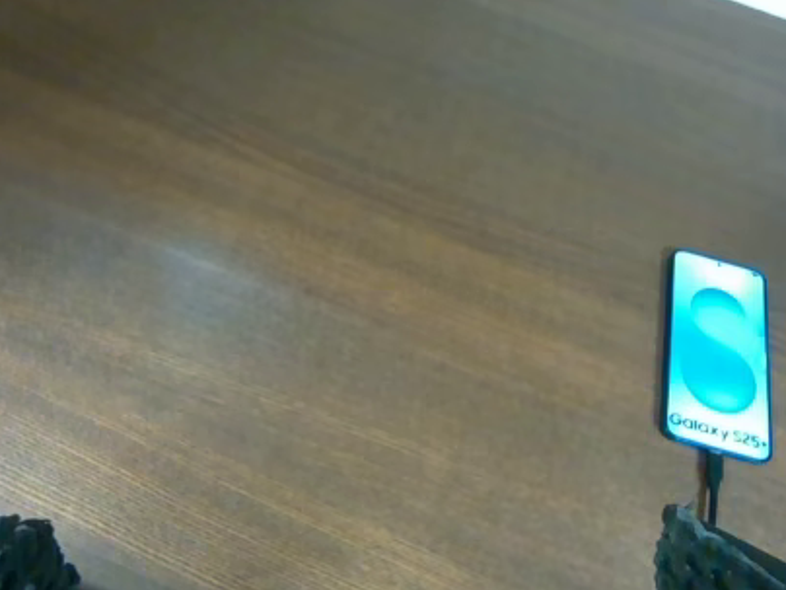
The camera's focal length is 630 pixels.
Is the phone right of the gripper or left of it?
right

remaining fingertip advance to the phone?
approx. 311 millimetres

